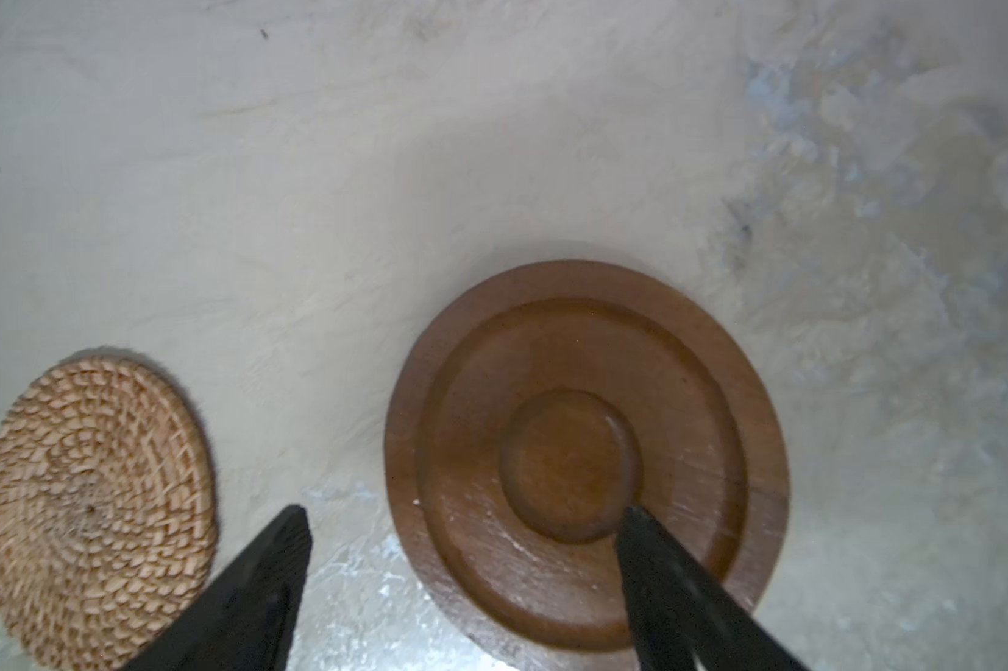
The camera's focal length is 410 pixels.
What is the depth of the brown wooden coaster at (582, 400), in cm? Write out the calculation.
Physical size ≈ 11.2 cm
Edge pixels: (405, 551), (757, 375)
Size in pixels = √((757 − 405)² + (551 − 375)²) = 394 px
Distance = focal length × physical size ÷ size in pixels = 410 × 11.2 ÷ 394 = 11.7 cm
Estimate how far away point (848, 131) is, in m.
0.119
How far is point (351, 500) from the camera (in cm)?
13.7
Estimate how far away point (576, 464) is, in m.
0.122
